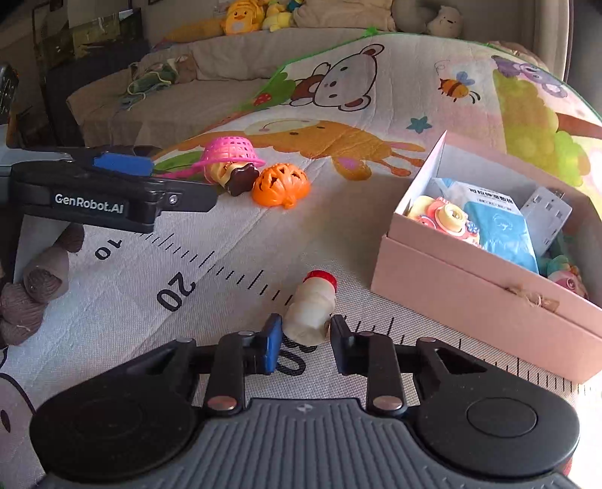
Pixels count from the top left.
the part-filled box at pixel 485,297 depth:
138 millimetres.
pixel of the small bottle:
312,312
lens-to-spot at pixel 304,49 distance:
1025 millimetres.
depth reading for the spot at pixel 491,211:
192 millimetres.
